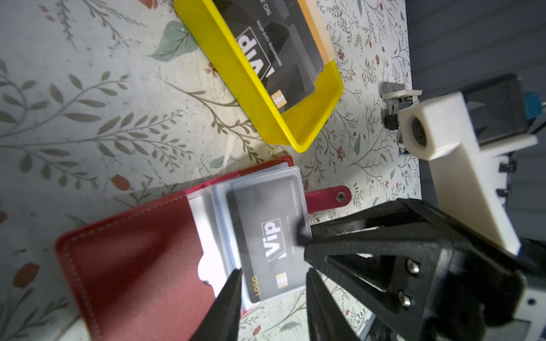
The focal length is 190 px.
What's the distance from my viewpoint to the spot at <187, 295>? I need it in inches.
I'd say 4.7 inches.
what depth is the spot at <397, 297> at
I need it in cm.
Its depth is about 11.2 centimetres.
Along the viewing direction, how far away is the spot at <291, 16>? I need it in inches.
The spot at <291, 16> sits about 5.0 inches away.
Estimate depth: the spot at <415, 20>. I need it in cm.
About 48.2 centimetres from the camera.
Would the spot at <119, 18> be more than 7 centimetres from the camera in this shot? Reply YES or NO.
YES
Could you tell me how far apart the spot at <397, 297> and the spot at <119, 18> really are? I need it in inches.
Approximately 8.6 inches.
